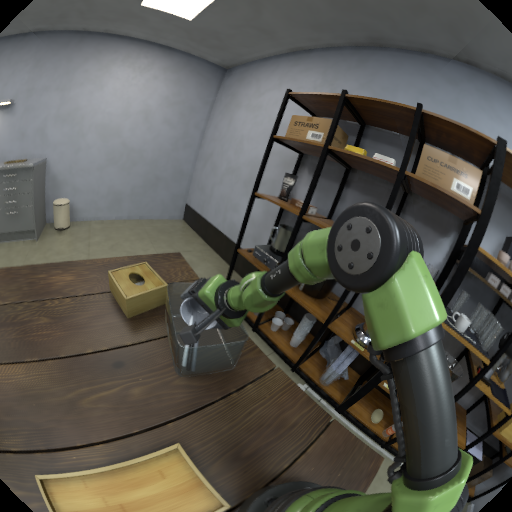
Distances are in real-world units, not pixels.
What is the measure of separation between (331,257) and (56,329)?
23.81 inches

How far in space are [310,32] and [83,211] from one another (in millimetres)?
3451

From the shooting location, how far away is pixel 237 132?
2.18 metres

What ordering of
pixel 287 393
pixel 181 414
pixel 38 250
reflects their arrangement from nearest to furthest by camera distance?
1. pixel 181 414
2. pixel 287 393
3. pixel 38 250

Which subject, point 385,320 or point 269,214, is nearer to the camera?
point 385,320

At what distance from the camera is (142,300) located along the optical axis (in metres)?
0.48

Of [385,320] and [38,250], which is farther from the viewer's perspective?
[38,250]

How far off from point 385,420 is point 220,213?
2.73 meters

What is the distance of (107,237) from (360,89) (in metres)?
3.05

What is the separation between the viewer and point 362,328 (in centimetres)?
103.3

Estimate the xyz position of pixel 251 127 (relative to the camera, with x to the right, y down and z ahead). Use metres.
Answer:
(-0.051, -1.460, 2.007)

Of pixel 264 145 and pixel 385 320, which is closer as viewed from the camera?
pixel 385 320

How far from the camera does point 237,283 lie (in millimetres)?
370

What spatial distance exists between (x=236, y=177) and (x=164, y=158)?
1.29 metres

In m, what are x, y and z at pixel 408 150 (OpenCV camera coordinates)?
(0.723, -0.500, 0.687)

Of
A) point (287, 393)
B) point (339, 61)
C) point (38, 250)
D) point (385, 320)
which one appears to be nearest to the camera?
point (385, 320)

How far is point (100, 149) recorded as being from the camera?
188.5cm

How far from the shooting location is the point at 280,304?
1900 mm

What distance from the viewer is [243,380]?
419mm

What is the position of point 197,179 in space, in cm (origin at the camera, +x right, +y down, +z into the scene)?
(-90.5, -118.4, 292.5)

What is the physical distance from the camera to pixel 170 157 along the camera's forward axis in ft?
8.64

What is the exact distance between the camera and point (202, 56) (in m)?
1.88

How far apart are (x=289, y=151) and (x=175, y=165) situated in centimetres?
192.4
